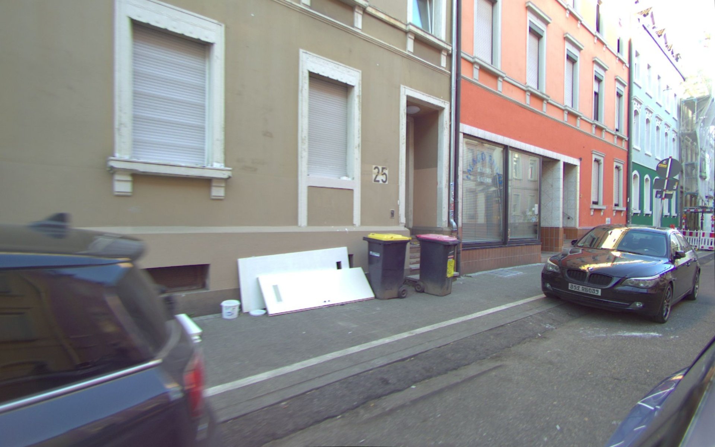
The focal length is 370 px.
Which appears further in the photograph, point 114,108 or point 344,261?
point 344,261

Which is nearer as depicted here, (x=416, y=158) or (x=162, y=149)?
(x=162, y=149)

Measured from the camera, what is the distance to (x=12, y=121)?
12.6ft

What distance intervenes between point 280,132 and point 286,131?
0.11 metres

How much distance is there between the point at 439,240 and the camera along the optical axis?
670cm

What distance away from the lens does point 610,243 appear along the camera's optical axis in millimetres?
7973

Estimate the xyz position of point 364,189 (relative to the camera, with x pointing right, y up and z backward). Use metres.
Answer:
(0.23, 0.53, -6.93)

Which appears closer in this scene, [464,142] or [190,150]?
[190,150]

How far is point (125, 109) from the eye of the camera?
14.6ft

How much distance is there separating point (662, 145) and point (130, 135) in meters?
27.8

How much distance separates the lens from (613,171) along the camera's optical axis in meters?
16.2

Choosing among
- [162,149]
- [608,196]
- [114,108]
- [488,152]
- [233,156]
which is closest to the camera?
[114,108]

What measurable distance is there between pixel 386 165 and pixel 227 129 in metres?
3.16

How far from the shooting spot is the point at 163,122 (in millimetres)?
4894

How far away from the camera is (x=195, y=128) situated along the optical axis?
5.14m

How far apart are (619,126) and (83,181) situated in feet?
64.7

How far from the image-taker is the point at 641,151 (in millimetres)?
18979

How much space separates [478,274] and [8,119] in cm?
863

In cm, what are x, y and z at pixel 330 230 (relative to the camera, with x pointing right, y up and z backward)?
(-38, -19, -632)

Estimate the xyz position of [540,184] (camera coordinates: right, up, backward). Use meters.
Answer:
(6.63, 1.19, -13.09)

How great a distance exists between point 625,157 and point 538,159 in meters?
8.44

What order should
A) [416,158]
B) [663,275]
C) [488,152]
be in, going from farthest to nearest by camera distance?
[488,152], [416,158], [663,275]

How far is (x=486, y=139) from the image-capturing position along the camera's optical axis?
9.72 meters
